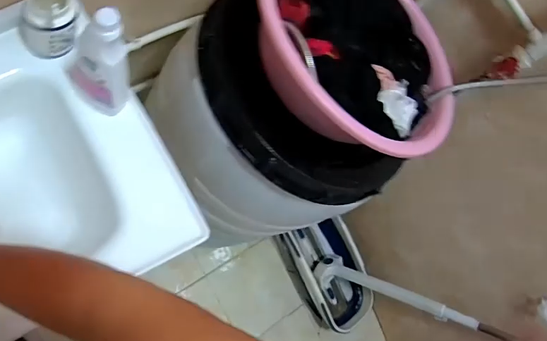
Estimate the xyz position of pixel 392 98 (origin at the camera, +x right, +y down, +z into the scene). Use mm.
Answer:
(215, -128, 740)

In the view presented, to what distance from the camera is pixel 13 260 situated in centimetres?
31.1

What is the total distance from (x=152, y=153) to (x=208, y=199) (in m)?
0.263

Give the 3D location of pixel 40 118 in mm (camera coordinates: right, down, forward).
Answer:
(-392, -102, 669)

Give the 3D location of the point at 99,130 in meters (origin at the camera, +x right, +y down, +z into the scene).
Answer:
(-0.268, -0.068, 0.641)

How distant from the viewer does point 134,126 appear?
65.9 cm

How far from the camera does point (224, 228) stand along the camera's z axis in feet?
3.069

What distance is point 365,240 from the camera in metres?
1.593

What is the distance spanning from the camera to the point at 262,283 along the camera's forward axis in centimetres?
167.6

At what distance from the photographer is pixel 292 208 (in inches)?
35.96

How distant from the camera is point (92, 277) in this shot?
302 mm

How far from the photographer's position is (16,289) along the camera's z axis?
1.002 feet

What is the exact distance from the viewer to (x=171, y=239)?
0.651 meters
